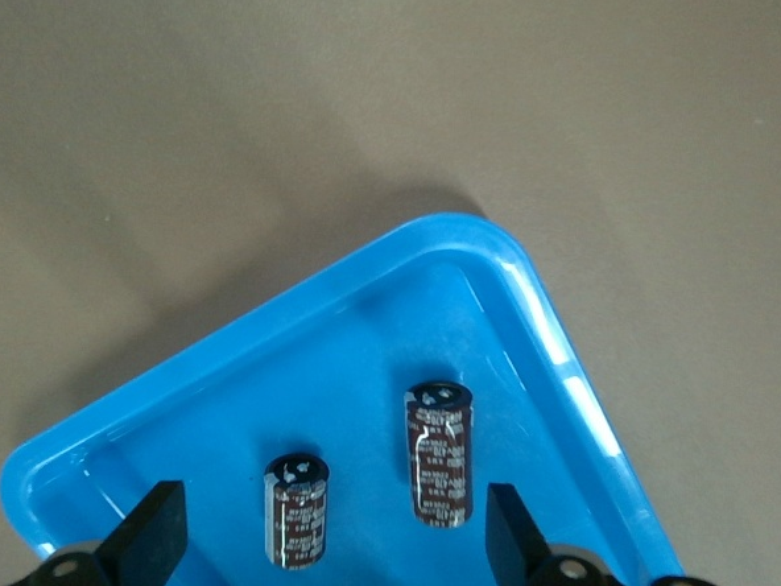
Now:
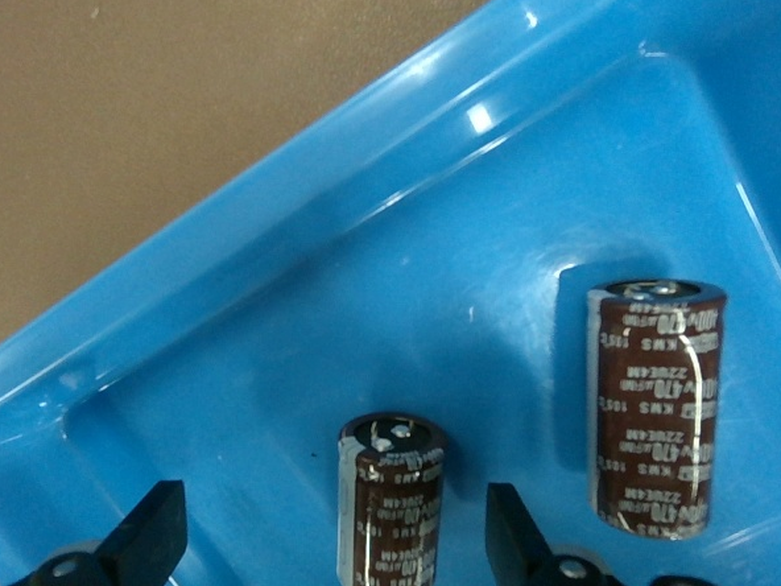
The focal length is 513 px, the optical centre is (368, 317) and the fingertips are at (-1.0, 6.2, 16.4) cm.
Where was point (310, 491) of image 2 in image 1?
[249, 501]
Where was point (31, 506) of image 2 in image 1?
[66, 515]
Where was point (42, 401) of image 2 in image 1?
[75, 453]
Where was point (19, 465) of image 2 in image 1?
[59, 492]
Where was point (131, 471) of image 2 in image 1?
[129, 489]
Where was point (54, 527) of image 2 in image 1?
[81, 527]
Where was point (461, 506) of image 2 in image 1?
[341, 507]
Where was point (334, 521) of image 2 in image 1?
[263, 519]
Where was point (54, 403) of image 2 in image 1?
[81, 453]
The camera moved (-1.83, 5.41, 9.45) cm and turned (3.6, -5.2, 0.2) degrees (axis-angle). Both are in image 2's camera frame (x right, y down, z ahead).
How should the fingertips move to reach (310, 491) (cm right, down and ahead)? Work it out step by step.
Same point in image 1: (249, 501)
Lens distortion: small
Corrected for the turn = (249, 501) rotated by (-3.6, 5.2, -0.2) degrees = (296, 535)
Shift in y = 535 - 491 = 44 px
Pixels from centre = 535 - 317 = 218 px
Depth = (focal length * move down - pixels from centre * move ahead) / shift = (513 * 5.41 - 218 * 9.45) / 44 = (2775.33 - 2060.1) / 44 = 715.23 / 44 = 16.3 cm
Right of the camera = (x - centre x) * depth / focal length = (310 - 368) * 16.3 / 513 = -1.8 cm
Down from the camera = (y - centre y) * depth / focal length = (491 - 317) * 16.3 / 513 = 5.5 cm
Offset = (right, down, depth) - fingertips = (-1.8, 5.5, 16.3) - (-1.0, 6.2, 16.4) = (-0.8, -0.7, -0.1) cm
Between the fingers? yes
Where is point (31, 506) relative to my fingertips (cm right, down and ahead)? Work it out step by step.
Same point in image 1: (66, 515)
Lens distortion: small
Corrected for the turn = (66, 515) rotated by (-3.6, 5.2, -0.2) degrees = (120, 543)
Shift in x = 120 - 31 = 89 px
Pixels from centre = 120 - 368 = -248 px
Depth = (focal length * move right - pixels from centre * move ahead) / shift = (513 * (-1.83) - (-248) * 9.45) / 89 = (-938.79 - (-2343.6)) / 89 = 1404.81 / 89 = 15.8 cm
Right of the camera ≈ -10.6 cm
Down from the camera ≈ 5.9 cm
Offset = (right, down, depth) - fingertips = (-10.6, 5.9, 15.8) - (-1.0, 6.2, 16.4) = (-9.6, -0.3, -0.6) cm
Between the fingers? no
